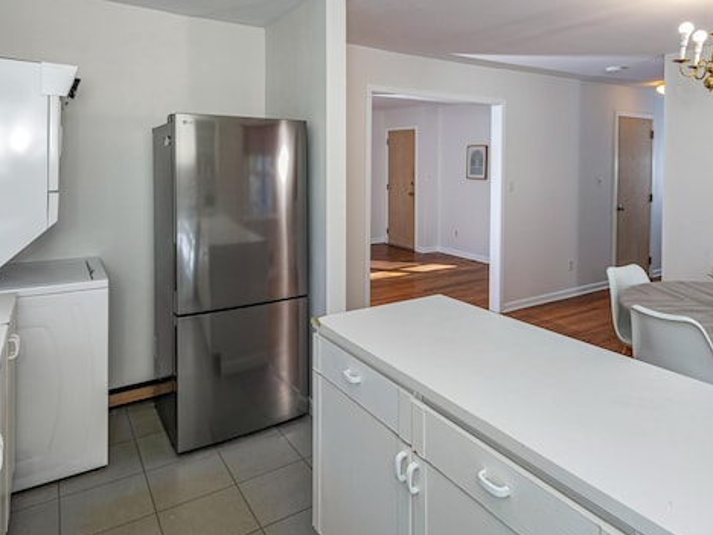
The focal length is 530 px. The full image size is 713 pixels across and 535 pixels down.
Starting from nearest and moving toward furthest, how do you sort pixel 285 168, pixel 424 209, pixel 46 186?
pixel 46 186 < pixel 285 168 < pixel 424 209

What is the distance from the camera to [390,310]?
191 centimetres

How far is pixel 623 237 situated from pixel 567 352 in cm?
535

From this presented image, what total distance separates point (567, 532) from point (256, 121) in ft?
7.70

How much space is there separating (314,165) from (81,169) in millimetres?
1273

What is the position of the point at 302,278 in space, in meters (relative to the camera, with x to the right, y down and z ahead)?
(-0.29, 0.06, 2.92)

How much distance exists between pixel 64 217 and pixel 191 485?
1.62m

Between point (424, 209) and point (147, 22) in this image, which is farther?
point (424, 209)

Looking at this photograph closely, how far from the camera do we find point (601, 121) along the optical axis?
5.67 metres

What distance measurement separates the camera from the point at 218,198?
8.57 feet

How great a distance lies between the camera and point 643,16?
3144 millimetres

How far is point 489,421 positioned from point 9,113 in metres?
2.30

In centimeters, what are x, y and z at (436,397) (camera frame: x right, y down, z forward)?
(18, 29, 116)

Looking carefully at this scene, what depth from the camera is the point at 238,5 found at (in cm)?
303

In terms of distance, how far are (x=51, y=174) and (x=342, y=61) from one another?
4.86ft

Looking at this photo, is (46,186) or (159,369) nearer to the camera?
(46,186)

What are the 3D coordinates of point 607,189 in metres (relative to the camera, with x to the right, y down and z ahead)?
(2.79, -0.86, 5.81)

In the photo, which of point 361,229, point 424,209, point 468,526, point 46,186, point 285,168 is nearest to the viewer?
point 468,526

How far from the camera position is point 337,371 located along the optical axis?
1.62 metres

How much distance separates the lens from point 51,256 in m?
2.97

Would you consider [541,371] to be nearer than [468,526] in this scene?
No

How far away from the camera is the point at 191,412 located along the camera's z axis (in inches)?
104

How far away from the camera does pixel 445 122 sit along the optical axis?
26.7ft
